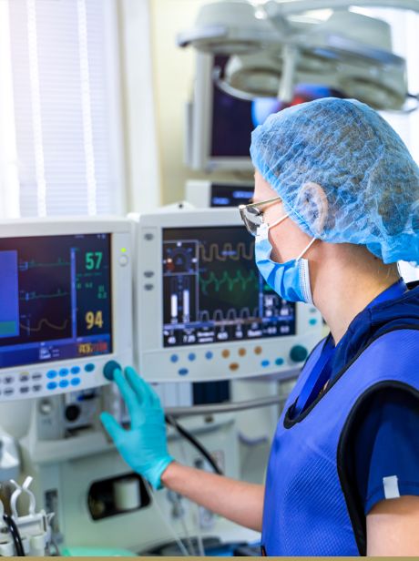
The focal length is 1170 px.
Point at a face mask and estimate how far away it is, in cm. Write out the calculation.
Position in the image: (283, 272)
Edge pixels: (258, 229), (309, 303)
Size in the image = sqrt((309 - 258)^2 + (303 - 229)^2) = 90 px
Real size: about 13.5 cm
Distance from the camera = focal length * real size / size in the image = 1170 * 13.5 / 90 = 175.5 cm
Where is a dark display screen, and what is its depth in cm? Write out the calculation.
Position in the image: (218, 290)
Edge pixels: (163, 242), (278, 336)
Size in the image = sqrt((278 - 163)^2 + (336 - 242)^2) = 149 px
Real size: about 26.6 cm
Distance from the camera = focal length * real size / size in the image = 1170 * 26.6 / 149 = 208.9 cm
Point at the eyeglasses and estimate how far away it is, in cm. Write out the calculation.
Position in the image: (254, 214)
Edge pixels: (246, 228), (275, 197)
Size in the image = sqrt((275 - 246)^2 + (228 - 197)^2) = 42 px
Real size: about 6.4 cm
Distance from the camera = focal length * real size / size in the image = 1170 * 6.4 / 42 = 178.3 cm
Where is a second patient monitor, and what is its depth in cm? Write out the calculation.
Position in the image: (211, 301)
Edge pixels: (137, 223), (279, 371)
Size in the image = sqrt((279 - 137)^2 + (371 - 223)^2) = 205 px
Real size: about 36.6 cm
Distance from the camera = focal length * real size / size in the image = 1170 * 36.6 / 205 = 208.9 cm
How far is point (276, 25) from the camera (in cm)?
223.5
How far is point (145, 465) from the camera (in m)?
1.997
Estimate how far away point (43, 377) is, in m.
1.945
